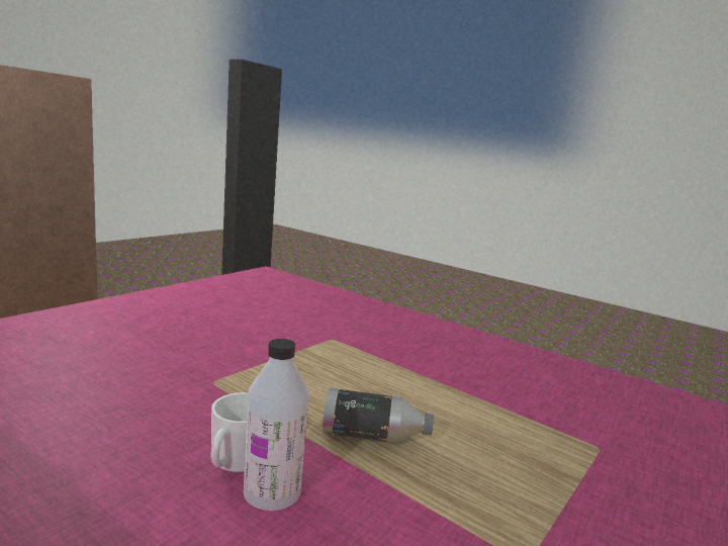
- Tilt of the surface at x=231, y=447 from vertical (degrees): 2°
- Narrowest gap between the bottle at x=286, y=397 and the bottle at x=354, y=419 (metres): 0.089m
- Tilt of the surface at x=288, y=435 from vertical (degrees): 0°
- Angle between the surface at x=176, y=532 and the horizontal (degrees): 0°
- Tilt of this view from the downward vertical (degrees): 76°
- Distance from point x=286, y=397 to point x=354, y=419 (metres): 0.189m
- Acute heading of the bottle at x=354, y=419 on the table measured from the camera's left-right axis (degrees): 5°
